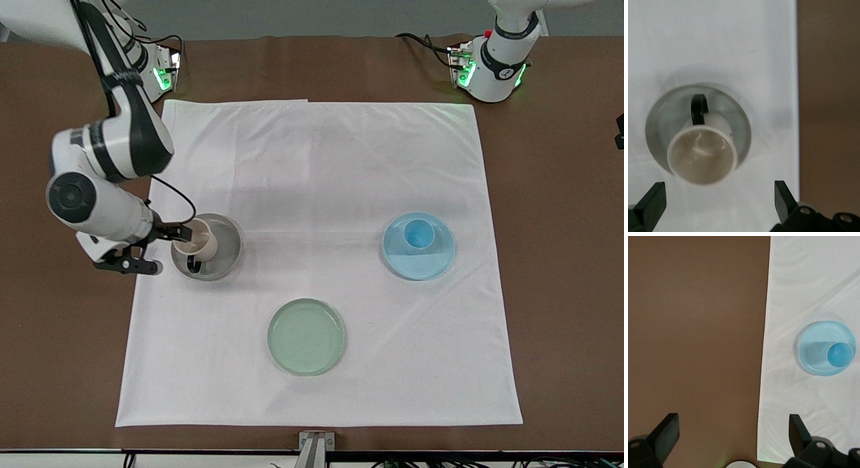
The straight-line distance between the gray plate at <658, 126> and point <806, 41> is 0.28 m.
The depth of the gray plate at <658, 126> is 0.32 m.
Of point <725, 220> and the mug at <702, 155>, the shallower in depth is the mug at <702, 155>.
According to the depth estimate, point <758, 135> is 0.34 m from the camera.
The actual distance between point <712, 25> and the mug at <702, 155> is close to 0.21 m.
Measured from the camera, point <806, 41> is 0.30 m away.
